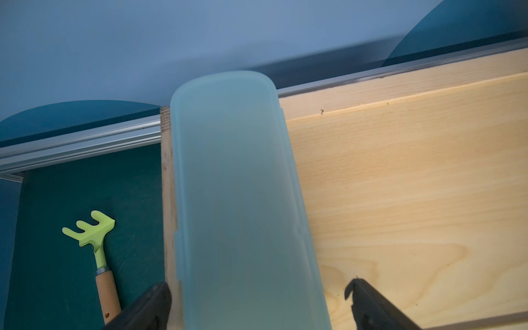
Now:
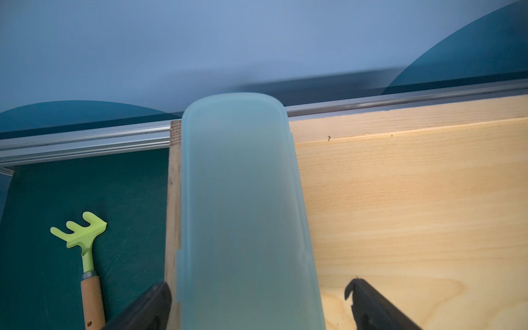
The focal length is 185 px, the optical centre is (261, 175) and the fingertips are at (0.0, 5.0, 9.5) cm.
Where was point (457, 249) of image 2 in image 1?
[459, 214]
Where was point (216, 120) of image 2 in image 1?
[205, 102]
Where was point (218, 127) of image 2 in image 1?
[207, 109]
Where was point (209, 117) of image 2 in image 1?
[198, 100]
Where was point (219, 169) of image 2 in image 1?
[210, 150]
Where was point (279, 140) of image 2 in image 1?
[270, 117]
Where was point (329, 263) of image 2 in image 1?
[327, 236]
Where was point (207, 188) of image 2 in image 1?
[199, 170]
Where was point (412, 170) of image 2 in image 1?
[410, 137]
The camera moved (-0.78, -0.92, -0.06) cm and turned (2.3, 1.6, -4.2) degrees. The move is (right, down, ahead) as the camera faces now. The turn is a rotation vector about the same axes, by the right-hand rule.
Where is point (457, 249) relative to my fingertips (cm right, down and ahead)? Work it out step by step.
Same point in image 1: (459, 214)
Lens distortion: small, but non-square pixels can throw off triangulation
Depth by eye ≈ 13.2 cm
Right of the camera ≈ 14.1 cm
Down from the camera ≈ 4.9 cm
From the fingertips = (right, down, depth) − fingertips = (14.1, 4.9, 13.2) − (0.0, 5.0, 9.5) = (14.1, -0.1, 3.7) cm
If I closed now, would that point be between the fingertips? no
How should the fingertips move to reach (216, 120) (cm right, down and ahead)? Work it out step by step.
Same point in image 1: (205, 102)
Lens distortion: small
Without the rotation = (205, 102) rotated by (-2.3, -1.6, 4.2) degrees = (205, 106)
Parallax in y = 106 − 120 = -14 px
Pixels from centre = 106 − 175 = -69 px
Depth = (focal length × move down − pixels from centre × move ahead) / parallax = (185 × (-0.92) − (-69) × (-0.06)) / (-14) = (-170.2 − 4.14) / (-14) = -174.34 / (-14) = 12.5 cm
Right of the camera ≈ -3.0 cm
Down from the camera ≈ -3.4 cm
From the fingertips = (right, down, depth) − fingertips = (-3.0, -3.4, 12.5) − (0.0, 5.0, 9.5) = (-3.0, -8.4, 3.0) cm
If I closed now, would that point be between the fingertips? no
